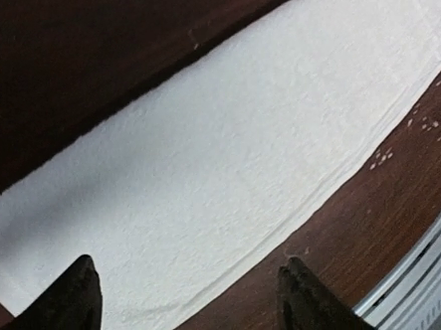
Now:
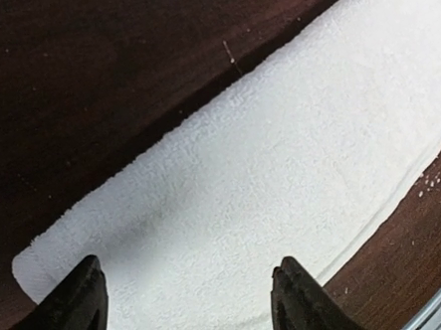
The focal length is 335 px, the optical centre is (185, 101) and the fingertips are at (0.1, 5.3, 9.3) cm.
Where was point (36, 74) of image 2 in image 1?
[36, 57]
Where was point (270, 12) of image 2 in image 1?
[228, 8]
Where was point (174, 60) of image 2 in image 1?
[148, 45]
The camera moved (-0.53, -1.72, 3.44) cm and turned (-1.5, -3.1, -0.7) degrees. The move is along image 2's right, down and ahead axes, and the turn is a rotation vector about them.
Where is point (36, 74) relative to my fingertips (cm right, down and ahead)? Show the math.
In image 1: (36, 57)
Lens distortion: significant, but it mostly cancels in the depth
With the camera's turn undone = (36, 57) rotated by (1.5, 3.1, 0.7) degrees = (57, 47)
Shift in y = 47 - 74 = -27 px
Pixels from centre = 47 - 101 = -54 px
Depth = (focal length * move down - pixels from centre * move ahead) / shift = (335 * (-1.72) - (-54) * 3.44) / (-27) = (-576.2 - (-185.76)) / (-27) = -390.44 / (-27) = 14.5 cm
Right of the camera ≈ -6.9 cm
Down from the camera ≈ -1.2 cm
From the fingertips = (right, down, depth) - fingertips = (-6.9, -1.2, 14.5) - (0.1, 5.3, 9.3) = (-7.0, -6.5, 5.2) cm
Would closing now pinch that exact spot? no
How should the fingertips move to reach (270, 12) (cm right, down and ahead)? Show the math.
In image 1: (228, 8)
Lens distortion: too large to triangulate
Depth by eye ≈ 16.3 cm
Right of the camera ≈ 4.3 cm
Down from the camera ≈ -4.5 cm
From the fingertips = (right, down, depth) - fingertips = (4.3, -4.5, 16.3) - (0.1, 5.3, 9.3) = (4.2, -9.8, 7.0) cm
Would closing now pinch that exact spot? no
